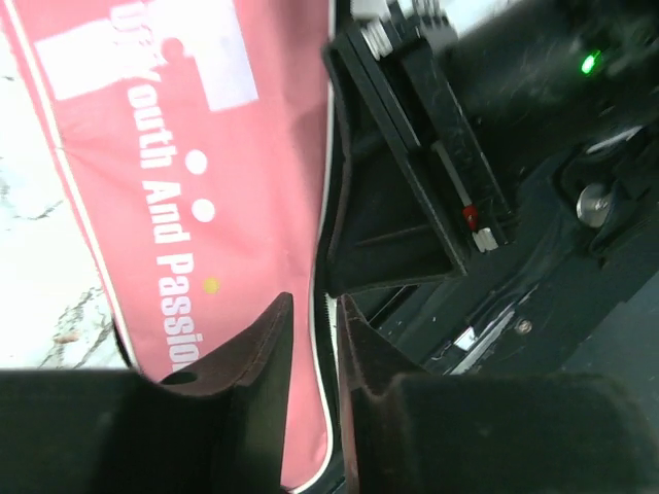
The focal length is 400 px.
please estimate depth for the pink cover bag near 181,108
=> 197 millimeters.
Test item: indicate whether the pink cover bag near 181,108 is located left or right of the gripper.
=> Left.
